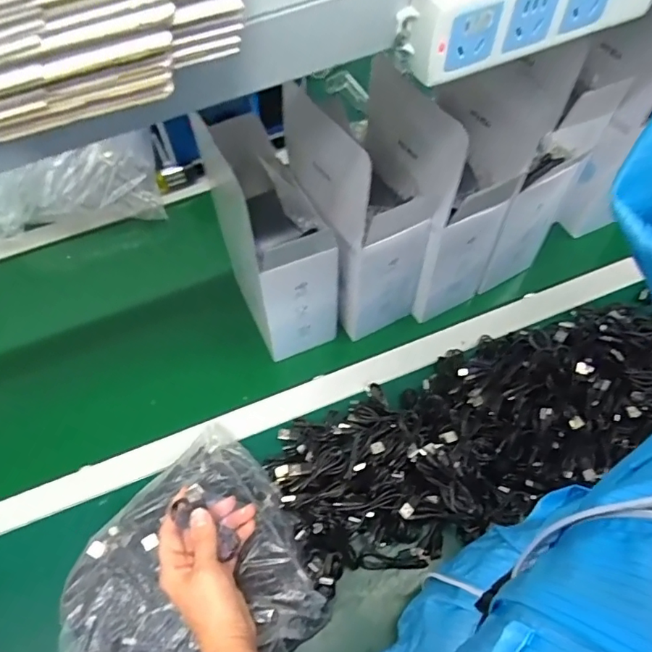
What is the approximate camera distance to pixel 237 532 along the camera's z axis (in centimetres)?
44.4

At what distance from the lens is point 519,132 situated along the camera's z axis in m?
0.602

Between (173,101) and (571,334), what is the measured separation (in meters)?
0.525

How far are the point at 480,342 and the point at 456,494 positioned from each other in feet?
0.786

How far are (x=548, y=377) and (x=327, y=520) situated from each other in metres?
0.302

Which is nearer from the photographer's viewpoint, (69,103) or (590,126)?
(69,103)

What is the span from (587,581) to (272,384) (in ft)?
1.822

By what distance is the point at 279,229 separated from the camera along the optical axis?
587mm

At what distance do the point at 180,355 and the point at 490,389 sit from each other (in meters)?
0.423

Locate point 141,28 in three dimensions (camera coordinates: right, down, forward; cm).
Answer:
(-8.0, -12.3, 23.5)

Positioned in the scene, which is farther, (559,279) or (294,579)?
(559,279)

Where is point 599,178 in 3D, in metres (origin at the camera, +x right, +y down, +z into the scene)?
(0.390, -0.198, 0.781)

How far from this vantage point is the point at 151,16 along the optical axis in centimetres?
23.5

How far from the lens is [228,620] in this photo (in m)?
0.365

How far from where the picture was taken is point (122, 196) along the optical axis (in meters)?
0.831

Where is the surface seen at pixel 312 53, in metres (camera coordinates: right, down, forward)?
(-0.010, -0.166, 0.351)

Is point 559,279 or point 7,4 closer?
point 7,4

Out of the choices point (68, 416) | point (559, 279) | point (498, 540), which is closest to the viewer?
point (498, 540)

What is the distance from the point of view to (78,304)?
1.021 m

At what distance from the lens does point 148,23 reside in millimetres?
236

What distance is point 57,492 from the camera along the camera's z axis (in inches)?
23.77

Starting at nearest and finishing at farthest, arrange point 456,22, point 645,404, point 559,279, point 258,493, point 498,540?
point 456,22
point 498,540
point 258,493
point 645,404
point 559,279

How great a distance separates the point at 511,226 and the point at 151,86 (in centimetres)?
55.4
